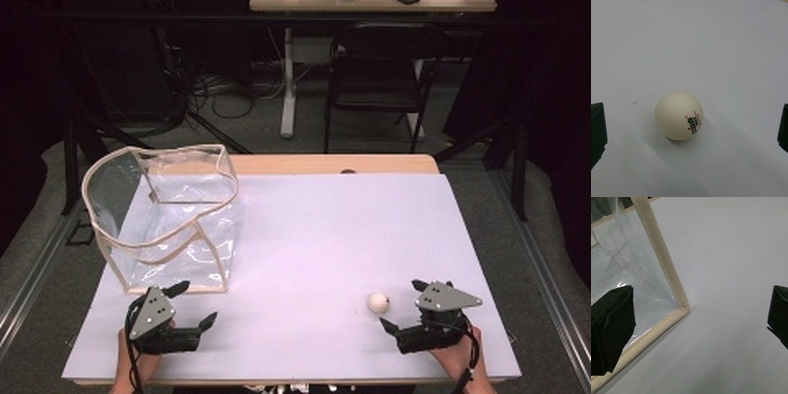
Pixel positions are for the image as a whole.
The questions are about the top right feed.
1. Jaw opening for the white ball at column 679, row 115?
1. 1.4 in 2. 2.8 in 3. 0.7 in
1
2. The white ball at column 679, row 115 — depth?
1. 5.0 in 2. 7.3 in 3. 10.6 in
1
